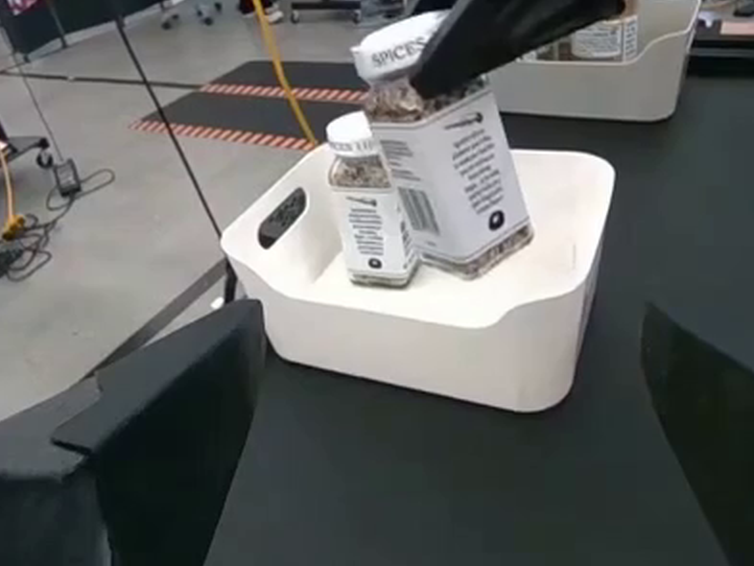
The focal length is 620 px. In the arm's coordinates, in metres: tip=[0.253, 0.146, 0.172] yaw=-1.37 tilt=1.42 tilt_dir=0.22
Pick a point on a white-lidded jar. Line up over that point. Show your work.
White-lidded jar: at (440, 135)
Spot straight below the gripper: below the picture
Error right in the picture ~ 0.005 m
Error up in the picture ~ 0.143 m
Picture right, in the arm's axes = (cos(yaw), sin(yaw)) = (cos(-1.37), sin(-1.37)) = (0.199, -0.980)
Picture up, in the arm's axes = (-sin(yaw), cos(yaw)) = (0.980, 0.199)
Move = error right * picture right + error up * picture up = 0.005 * (0.199, -0.980) + 0.143 * (0.980, 0.199) = (0.141, 0.024) m
New position = tip + move = (0.253, 0.146) + (0.141, 0.024) = (0.394, 0.170) m
Distance to move = sqrt(0.141**2 + 0.024**2) = 0.143 m
Already lined up (within 0.02 m)? 0.143 >= 0.02, so no
